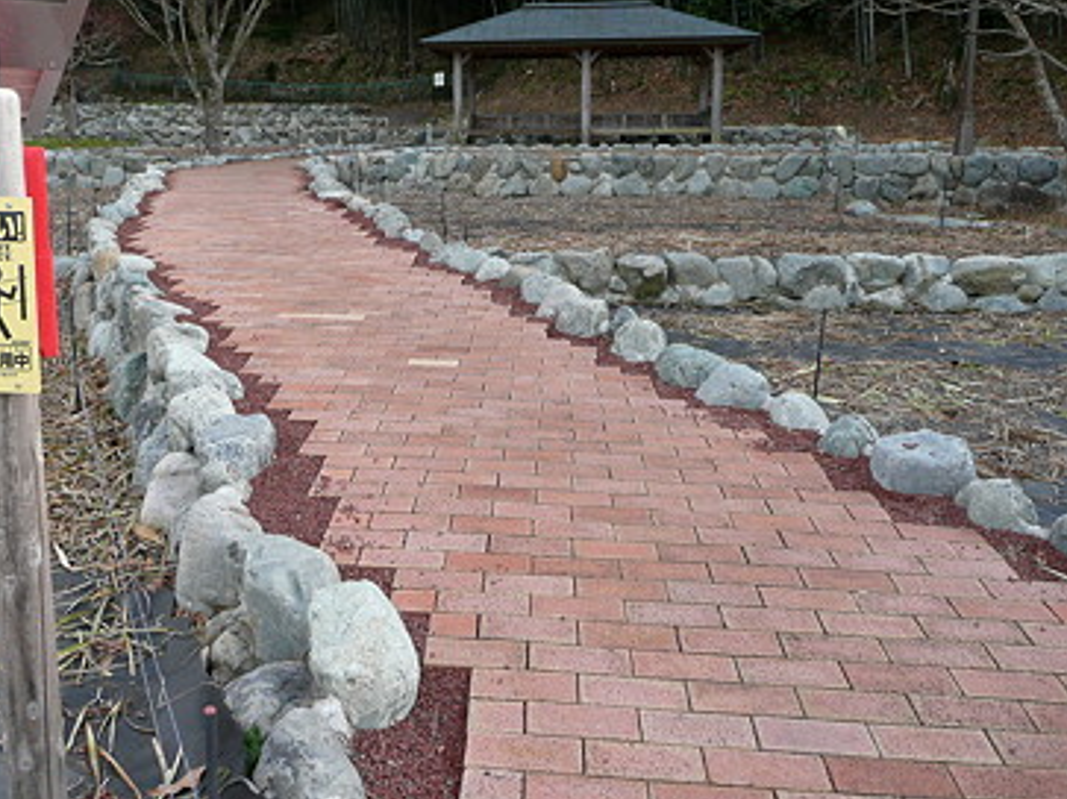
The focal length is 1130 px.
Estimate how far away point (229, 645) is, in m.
2.918
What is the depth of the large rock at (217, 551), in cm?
315.2
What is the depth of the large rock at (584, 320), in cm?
583.6
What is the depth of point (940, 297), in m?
7.738
